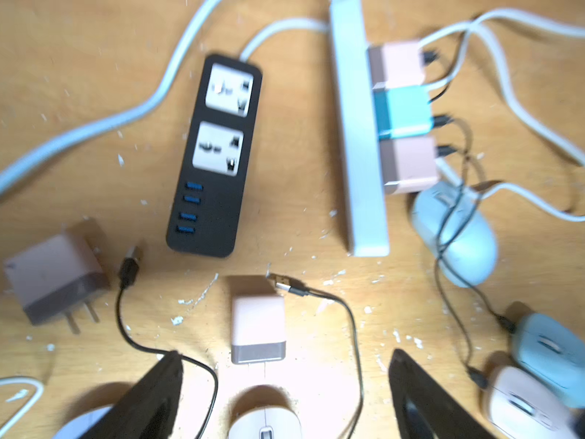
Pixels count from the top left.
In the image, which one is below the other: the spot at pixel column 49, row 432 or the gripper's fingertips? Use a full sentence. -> In the image, the spot at pixel column 49, row 432 is below the gripper's fingertips.
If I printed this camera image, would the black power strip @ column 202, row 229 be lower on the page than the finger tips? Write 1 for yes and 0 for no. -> 0.
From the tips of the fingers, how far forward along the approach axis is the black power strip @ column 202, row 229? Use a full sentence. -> In the pointing direction, the distance still to close between the jaws and the black power strip is 3.7 inches.
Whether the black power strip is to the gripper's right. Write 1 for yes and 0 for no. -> 0
